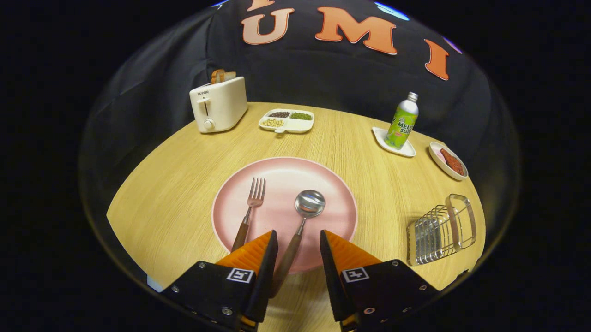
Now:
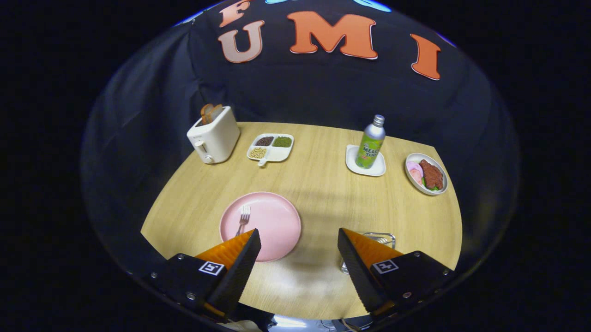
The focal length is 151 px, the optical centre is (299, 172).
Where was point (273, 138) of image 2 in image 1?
[289, 113]
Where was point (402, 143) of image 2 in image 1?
[417, 135]
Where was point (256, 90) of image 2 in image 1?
[270, 72]
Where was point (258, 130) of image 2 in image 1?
[271, 107]
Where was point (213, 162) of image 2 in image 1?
[212, 129]
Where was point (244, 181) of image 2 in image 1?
[254, 151]
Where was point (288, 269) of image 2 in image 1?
hidden
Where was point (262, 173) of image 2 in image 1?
[279, 143]
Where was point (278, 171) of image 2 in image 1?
[300, 142]
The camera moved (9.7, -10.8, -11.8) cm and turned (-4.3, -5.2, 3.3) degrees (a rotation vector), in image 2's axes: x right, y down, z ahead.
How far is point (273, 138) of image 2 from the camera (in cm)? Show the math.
In image 1: (289, 113)
Lens distortion: too large to triangulate
Depth by eye ~ 57.9 cm
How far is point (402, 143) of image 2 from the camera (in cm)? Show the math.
In image 1: (417, 135)
Lens distortion: too large to triangulate
Depth by eye ~ 54.8 cm
